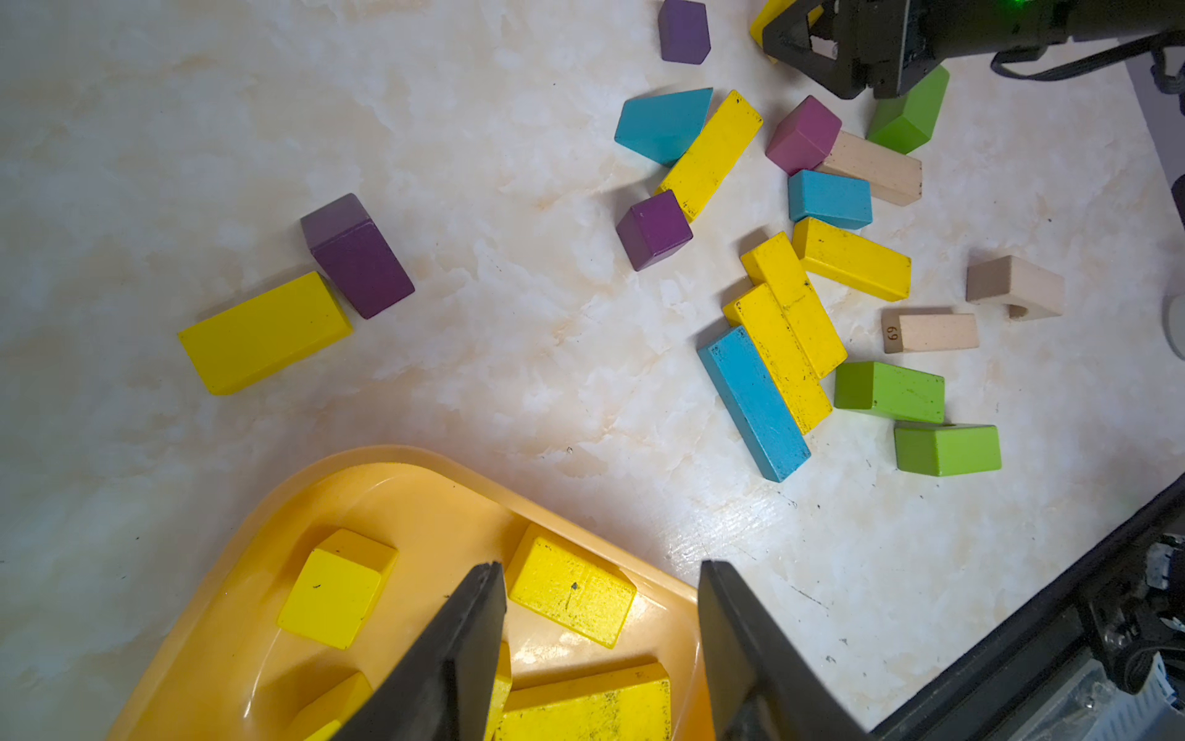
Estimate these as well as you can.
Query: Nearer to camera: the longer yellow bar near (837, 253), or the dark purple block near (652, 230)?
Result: The dark purple block
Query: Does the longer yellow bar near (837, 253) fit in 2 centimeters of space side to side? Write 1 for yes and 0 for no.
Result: 0
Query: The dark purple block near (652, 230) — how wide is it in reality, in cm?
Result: 3.8 centimeters
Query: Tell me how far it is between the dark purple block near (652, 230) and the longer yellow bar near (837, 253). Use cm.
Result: 14.4 centimeters
